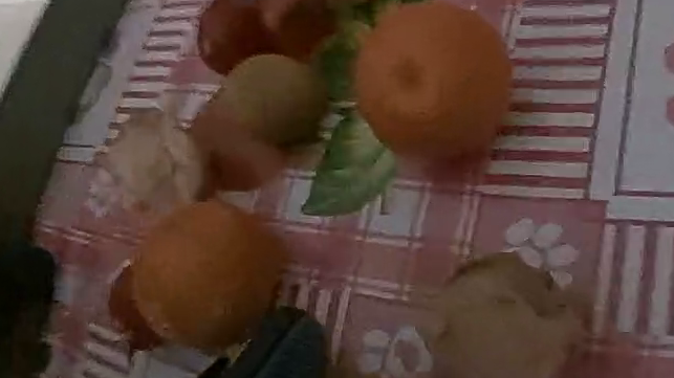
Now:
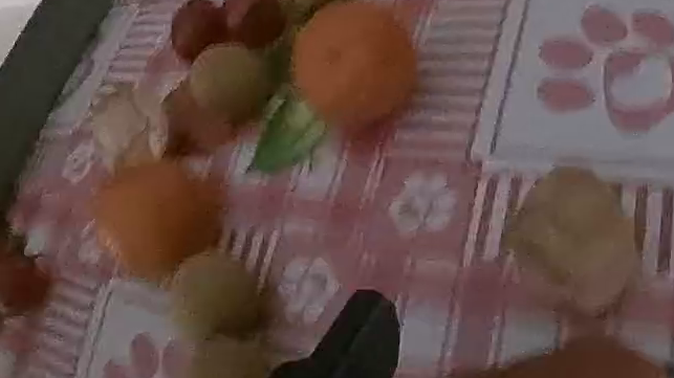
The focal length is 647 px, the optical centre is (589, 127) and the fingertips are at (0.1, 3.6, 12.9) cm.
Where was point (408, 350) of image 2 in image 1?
out of view
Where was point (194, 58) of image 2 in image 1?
[229, 69]
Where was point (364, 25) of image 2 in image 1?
[446, 33]
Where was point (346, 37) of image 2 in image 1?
[425, 49]
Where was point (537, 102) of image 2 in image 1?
[667, 125]
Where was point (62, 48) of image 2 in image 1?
[75, 54]
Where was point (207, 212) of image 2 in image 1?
[263, 264]
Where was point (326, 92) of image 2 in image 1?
[407, 122]
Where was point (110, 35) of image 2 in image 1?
[128, 35]
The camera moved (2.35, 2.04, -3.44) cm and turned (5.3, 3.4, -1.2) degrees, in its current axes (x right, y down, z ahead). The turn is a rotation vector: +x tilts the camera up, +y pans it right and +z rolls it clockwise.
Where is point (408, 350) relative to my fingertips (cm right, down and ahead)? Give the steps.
Same point in image 1: out of view, so can't triangulate
Depth ≈ 14.9 cm
Right of the camera ≈ -4.5 cm
Down from the camera ≈ 5.5 cm
From the fingertips = (right, down, depth) − fingertips = (-4.5, 5.5, 14.9) − (0.1, 3.6, 12.9) = (-4.6, 1.9, 2.0) cm
Between the fingers? no
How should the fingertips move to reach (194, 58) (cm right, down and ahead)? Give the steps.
Same point in image 1: (229, 69)
Lens distortion: noticeable, but triangulation still works here
Corrected for the turn = (229, 69) rotated by (-5.3, -3.4, 1.2) degrees = (179, 120)
Shift in y = 120 − 58 = 62 px
Pixels from centre = 120 − 127 = -7 px
Depth = (focal length × move down − pixels from centre × move ahead) ÷ shift = (647 × 2.04 − (-7) × (-3.44)) ÷ 62 = (1319.88 − 24.08) ÷ 62 = 1295.8 ÷ 62 = 20.9 cm
Right of the camera ≈ -14.7 cm
Down from the camera ≈ -2.6 cm
From the fingertips = (right, down, depth) − fingertips = (-14.7, -2.6, 20.9) − (0.1, 3.6, 12.9) = (-14.8, -6.2, 8.0) cm
Between the fingers? no
